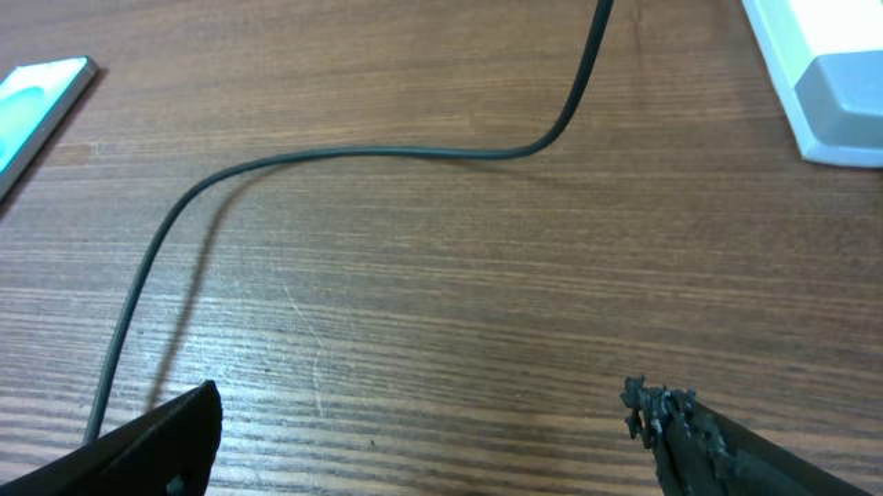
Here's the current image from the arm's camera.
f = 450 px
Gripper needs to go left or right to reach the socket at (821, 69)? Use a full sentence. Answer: Relative to the end effector, the socket at (821, 69) falls on the right.
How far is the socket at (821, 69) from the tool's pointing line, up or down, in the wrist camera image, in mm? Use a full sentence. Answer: The up/down offset of the socket at (821, 69) from the tool axis, in the gripper's own frame, is 63 mm up.
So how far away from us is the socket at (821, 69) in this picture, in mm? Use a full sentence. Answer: The photo places the socket at (821, 69) at a depth of 155 mm.
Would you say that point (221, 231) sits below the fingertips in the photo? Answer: No.
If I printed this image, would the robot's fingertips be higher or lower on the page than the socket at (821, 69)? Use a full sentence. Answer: The robot's fingertips are lower in the image.
